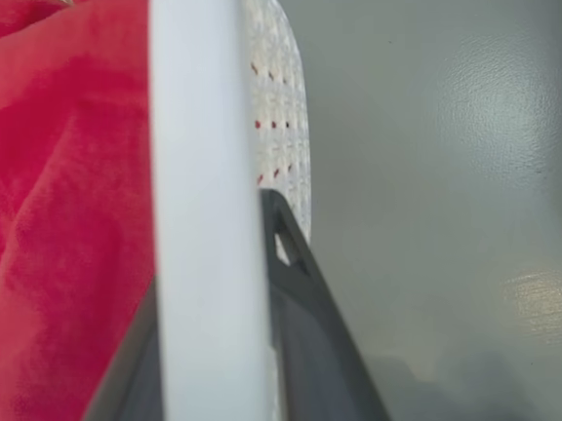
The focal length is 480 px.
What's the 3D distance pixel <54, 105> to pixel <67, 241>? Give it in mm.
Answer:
40
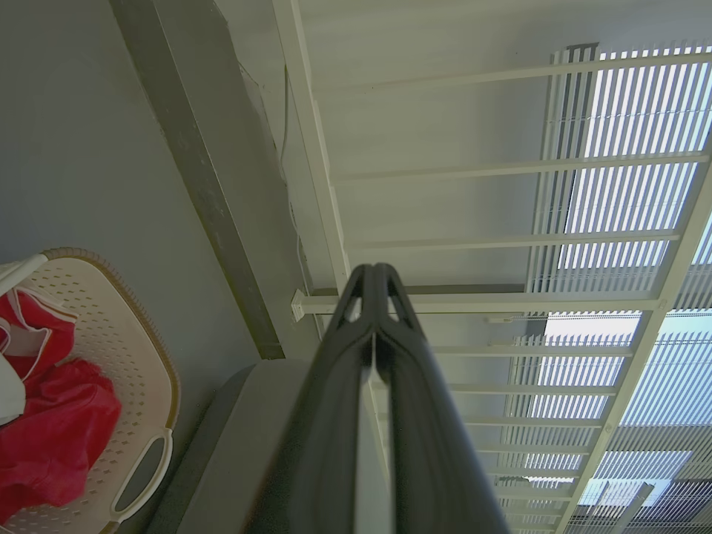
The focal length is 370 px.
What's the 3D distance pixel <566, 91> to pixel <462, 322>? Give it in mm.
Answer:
735
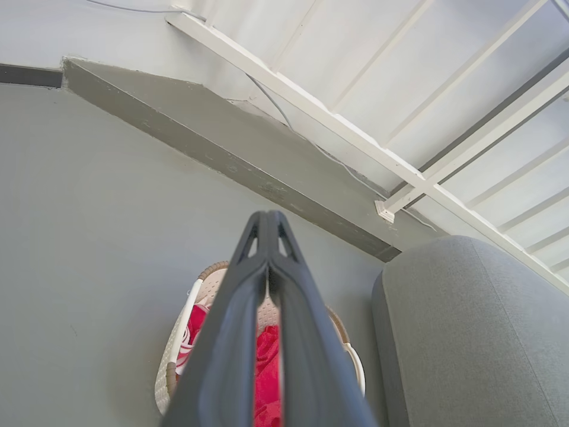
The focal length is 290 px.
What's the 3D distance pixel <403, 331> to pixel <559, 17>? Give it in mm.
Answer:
931
